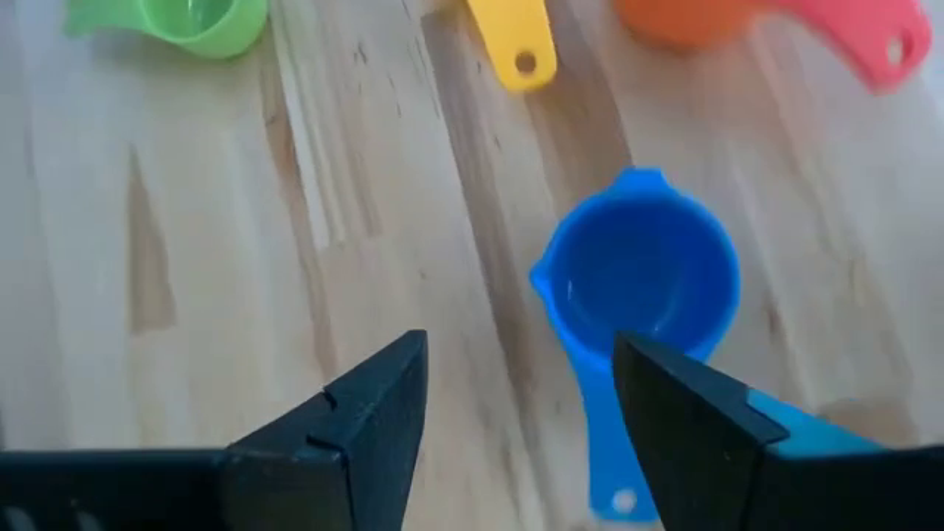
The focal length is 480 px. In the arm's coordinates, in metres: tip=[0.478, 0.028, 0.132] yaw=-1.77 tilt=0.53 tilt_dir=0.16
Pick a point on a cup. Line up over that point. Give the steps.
Cup: at (648, 288)
Spot straight below the gripper: (552, 342)
Offset right in the picture ≈ 0.044 m
Offset up in the picture ≈ 0.025 m
Picture right, in the arm's axes = (cos(yaw), sin(yaw)) = (cos(-1.77), sin(-1.77)) = (-0.198, -0.980)
Picture up, in the arm's axes = (-sin(yaw), cos(yaw)) = (0.980, -0.198)
Move = offset right × picture right + offset up × picture up = 0.044 × (-0.198, -0.980) + 0.025 × (0.980, -0.198) = (0.016, -0.048) m
Target = tip + move = (0.478, 0.028) + (0.016, -0.048) = (0.494, -0.020) m
Length of the move = √(0.016² + (-0.048)²) = 0.051 m
Lined up to begin with (within 0.02 m)? 0.051 ≥ 0.02, so no
